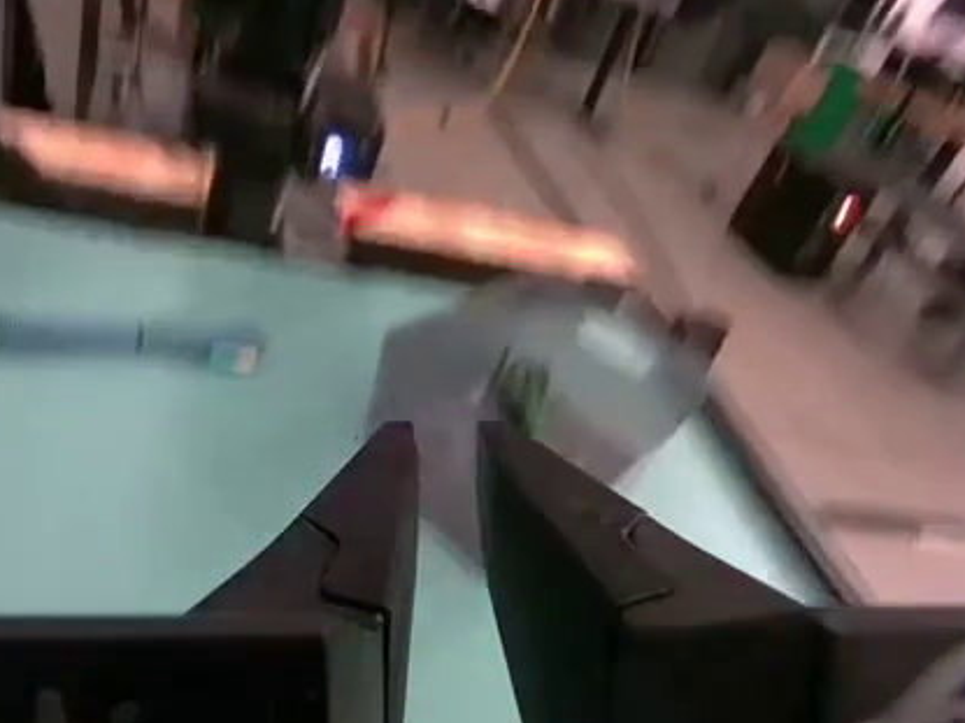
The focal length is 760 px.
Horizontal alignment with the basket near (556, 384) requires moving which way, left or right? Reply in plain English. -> The basket near (556, 384) lies to the gripper's right.
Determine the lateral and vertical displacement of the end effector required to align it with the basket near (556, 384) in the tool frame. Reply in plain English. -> The alignment correction needed for the basket near (556, 384) in gripper coordinates is 10.1cm to the right and 15.8cm down.
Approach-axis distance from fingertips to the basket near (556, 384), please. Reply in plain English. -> Measured along the approach axis, the fingertips are short of the basket near (556, 384) by 36.7cm.
